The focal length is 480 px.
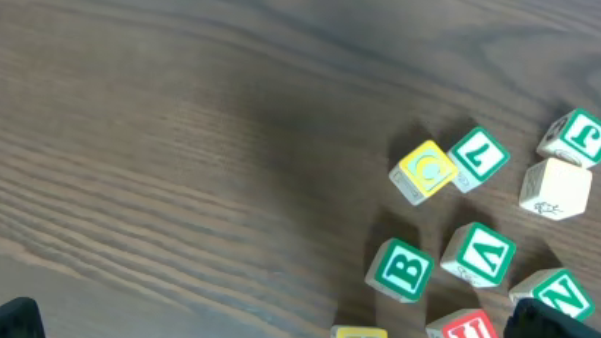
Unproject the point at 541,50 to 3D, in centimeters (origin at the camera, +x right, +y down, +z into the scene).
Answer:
(19.1, -9.4, 38.6)

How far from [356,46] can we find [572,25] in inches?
7.06

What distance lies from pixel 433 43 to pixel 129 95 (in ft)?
0.79

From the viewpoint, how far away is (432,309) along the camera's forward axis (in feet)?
1.06

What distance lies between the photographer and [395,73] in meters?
0.37

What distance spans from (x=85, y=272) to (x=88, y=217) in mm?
38

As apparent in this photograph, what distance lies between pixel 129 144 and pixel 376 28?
0.21m

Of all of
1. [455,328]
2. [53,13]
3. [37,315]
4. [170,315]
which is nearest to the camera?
[37,315]

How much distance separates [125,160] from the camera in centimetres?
33.7

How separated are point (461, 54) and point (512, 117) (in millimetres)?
62

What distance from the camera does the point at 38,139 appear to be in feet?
1.11

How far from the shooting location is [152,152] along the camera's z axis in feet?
1.12

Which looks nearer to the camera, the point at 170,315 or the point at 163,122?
the point at 170,315

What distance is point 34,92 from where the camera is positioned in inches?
13.67

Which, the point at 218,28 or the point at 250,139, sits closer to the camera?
the point at 250,139

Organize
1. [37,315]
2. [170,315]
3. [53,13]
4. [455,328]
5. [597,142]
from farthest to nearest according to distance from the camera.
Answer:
[53,13] > [597,142] > [170,315] > [455,328] > [37,315]

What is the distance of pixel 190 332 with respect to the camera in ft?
1.01

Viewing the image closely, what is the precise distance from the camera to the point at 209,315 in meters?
0.31

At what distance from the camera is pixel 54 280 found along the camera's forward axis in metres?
0.31

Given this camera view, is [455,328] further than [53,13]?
No

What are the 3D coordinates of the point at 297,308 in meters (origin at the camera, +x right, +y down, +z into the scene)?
(-0.003, 0.092, 0.318)

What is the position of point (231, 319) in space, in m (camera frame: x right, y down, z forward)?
(-0.046, 0.099, 0.312)

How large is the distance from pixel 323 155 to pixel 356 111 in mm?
43
